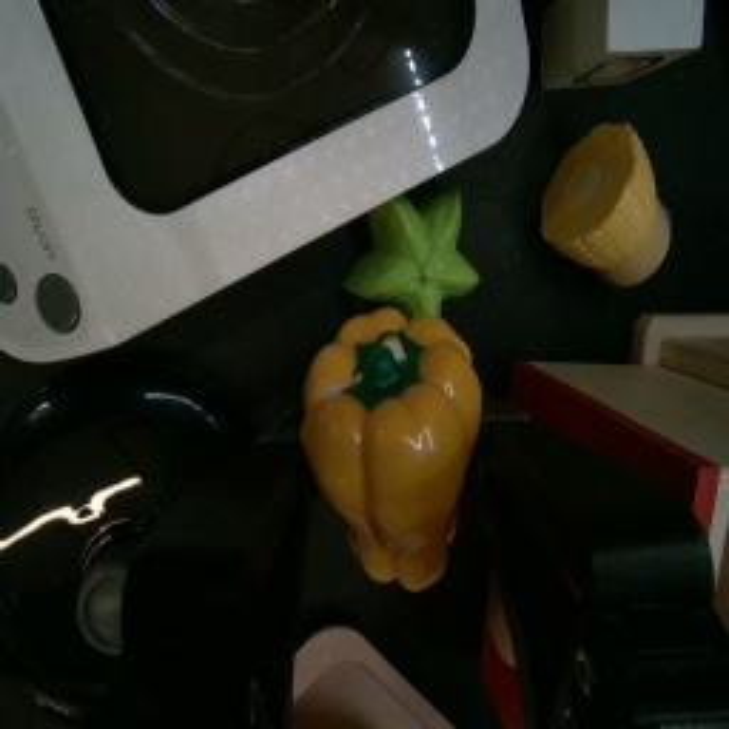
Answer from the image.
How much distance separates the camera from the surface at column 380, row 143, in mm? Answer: 140
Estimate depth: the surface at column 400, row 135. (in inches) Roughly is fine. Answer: 6
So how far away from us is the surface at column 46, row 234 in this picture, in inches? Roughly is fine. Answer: 5
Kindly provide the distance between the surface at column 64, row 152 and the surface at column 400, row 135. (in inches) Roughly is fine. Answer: 4
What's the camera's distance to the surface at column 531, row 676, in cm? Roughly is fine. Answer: 10
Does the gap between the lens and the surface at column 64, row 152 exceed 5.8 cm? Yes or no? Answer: yes
